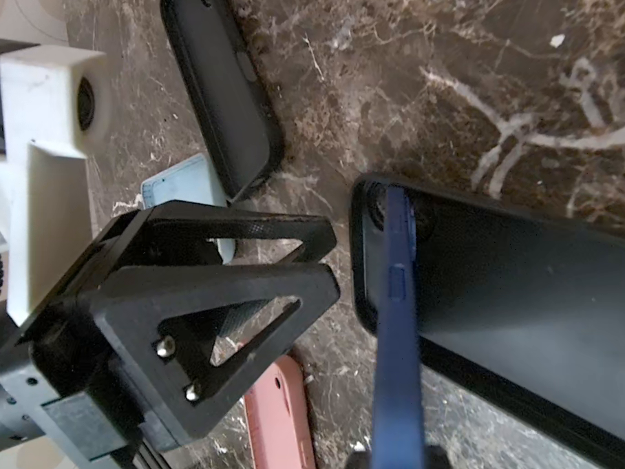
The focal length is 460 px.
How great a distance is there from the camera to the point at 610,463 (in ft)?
0.46

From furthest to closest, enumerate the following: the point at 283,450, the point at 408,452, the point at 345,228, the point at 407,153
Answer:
the point at 283,450 > the point at 345,228 > the point at 407,153 > the point at 408,452

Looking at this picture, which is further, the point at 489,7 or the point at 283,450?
the point at 283,450

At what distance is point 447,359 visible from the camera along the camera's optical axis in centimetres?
18.9

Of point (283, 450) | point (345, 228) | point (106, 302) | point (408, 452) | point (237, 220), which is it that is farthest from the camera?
point (283, 450)

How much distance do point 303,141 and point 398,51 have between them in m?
0.08

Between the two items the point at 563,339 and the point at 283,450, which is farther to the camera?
the point at 283,450

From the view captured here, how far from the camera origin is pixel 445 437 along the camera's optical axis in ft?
0.68

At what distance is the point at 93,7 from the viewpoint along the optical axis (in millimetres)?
492

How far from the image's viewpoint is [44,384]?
166mm

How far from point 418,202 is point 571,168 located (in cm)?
6.6

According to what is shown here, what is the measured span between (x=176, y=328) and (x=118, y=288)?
0.083 feet

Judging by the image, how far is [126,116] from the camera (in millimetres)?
477

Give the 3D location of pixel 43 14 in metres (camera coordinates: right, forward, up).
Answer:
(-0.320, 0.625, 0.255)

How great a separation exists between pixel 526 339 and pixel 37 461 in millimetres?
766

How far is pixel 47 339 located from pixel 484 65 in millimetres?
172

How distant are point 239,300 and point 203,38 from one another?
0.20m

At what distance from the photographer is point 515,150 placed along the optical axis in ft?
0.49

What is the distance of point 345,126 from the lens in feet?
0.73

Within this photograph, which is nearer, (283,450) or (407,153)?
(407,153)

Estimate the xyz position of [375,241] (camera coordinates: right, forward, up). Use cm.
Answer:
(3.2, 22.1, -0.3)

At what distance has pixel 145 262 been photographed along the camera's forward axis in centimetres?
20.8

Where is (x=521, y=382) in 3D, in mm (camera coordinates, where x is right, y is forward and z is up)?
(79, 164, -52)
